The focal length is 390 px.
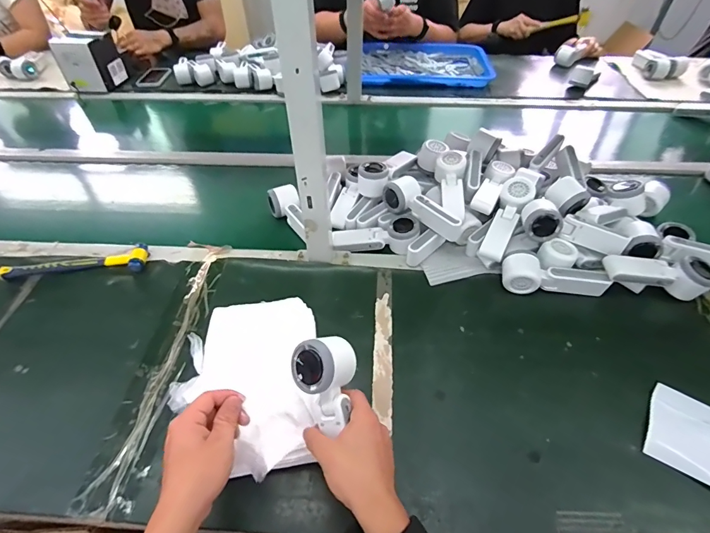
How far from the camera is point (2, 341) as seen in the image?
0.610 meters

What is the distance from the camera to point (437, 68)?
1.300m

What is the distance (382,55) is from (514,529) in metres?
1.427

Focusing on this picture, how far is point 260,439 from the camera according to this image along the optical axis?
43.6 cm

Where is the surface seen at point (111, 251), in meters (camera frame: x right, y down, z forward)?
(-0.466, -0.030, 0.752)

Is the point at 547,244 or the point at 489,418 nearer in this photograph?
the point at 489,418

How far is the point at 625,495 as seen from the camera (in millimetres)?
457

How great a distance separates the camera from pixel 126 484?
0.469 metres

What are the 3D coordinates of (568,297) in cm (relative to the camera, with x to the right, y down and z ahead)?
(36.0, 5.3, 66.1)

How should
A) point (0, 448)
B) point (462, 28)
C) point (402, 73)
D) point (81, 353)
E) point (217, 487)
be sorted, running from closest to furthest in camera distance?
point (217, 487), point (0, 448), point (81, 353), point (402, 73), point (462, 28)

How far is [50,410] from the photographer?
54.0 cm

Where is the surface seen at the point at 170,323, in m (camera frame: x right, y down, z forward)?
(-0.294, 0.091, 0.625)

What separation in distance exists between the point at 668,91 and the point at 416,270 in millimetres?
1156

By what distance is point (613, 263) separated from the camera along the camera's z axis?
2.045 feet

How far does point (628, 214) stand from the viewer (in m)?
0.714

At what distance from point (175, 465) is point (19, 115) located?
6.830ft

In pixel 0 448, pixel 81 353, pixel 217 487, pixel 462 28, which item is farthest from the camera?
pixel 462 28

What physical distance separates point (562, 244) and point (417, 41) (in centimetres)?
110.8

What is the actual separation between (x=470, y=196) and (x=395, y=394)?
389 millimetres

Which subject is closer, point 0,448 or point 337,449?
point 337,449

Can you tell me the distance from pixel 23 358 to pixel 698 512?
35.92 inches

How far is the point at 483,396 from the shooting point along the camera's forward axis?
0.547 m

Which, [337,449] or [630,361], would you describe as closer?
[337,449]
